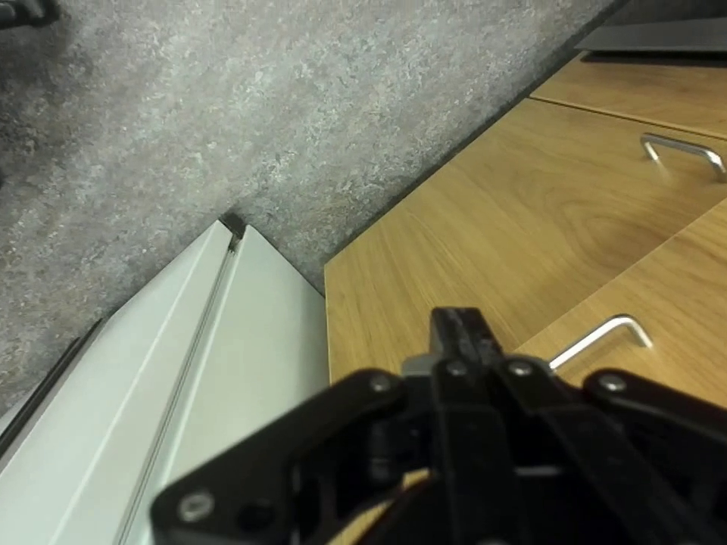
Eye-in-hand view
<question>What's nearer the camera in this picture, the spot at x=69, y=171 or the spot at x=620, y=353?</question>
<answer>The spot at x=620, y=353.</answer>
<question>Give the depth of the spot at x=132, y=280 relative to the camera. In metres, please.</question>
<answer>1.111m.</answer>
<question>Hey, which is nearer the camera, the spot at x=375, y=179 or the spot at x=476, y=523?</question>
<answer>The spot at x=476, y=523.</answer>
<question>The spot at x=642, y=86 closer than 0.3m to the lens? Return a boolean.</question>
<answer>False</answer>
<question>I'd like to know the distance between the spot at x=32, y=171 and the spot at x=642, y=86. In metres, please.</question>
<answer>1.005m.</answer>
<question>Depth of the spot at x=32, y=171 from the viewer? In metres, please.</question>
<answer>1.015m.</answer>
